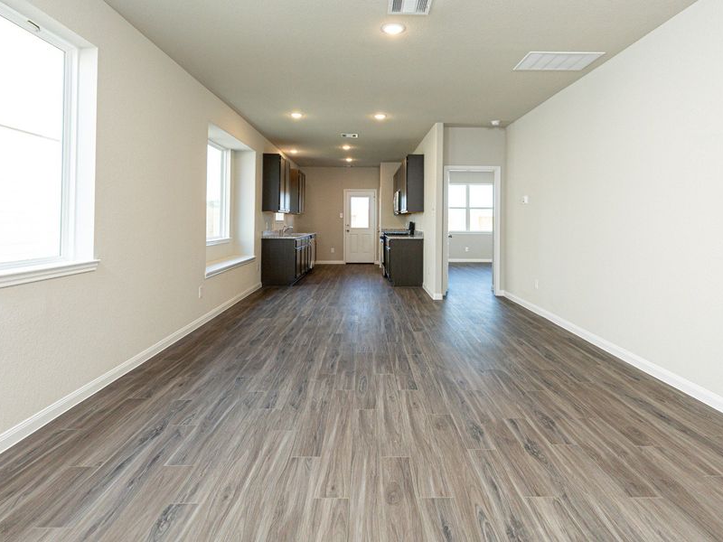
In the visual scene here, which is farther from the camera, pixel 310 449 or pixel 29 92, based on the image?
pixel 29 92

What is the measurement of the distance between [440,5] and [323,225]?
872 cm

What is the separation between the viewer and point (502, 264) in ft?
21.8

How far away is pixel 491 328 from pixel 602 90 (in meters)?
2.48

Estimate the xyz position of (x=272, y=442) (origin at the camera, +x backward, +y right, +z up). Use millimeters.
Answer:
(-2179, -438, -846)

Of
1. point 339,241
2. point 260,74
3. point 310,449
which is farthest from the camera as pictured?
point 339,241

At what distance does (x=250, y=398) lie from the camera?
2.73m

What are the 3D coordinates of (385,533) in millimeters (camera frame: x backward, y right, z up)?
(-1508, 83, -902)

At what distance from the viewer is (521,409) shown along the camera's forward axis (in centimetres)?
257

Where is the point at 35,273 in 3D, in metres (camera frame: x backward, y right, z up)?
(-2.33, -1.69, -0.01)

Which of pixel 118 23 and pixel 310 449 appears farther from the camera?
pixel 118 23

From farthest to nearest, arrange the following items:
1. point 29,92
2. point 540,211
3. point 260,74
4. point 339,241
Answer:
point 339,241 → point 540,211 → point 260,74 → point 29,92

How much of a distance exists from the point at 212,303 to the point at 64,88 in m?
2.80

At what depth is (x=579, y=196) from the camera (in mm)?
4359

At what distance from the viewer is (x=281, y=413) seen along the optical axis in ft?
8.27

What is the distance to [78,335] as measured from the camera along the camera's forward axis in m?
2.66

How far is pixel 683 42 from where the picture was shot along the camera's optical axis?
115 inches

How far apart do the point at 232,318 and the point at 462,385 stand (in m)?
2.99

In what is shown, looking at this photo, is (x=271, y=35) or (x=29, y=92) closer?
(x=29, y=92)

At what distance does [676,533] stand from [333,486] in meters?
1.24

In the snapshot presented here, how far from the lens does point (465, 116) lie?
592cm

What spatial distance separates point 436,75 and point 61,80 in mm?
3118

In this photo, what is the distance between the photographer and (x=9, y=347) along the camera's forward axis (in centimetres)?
215
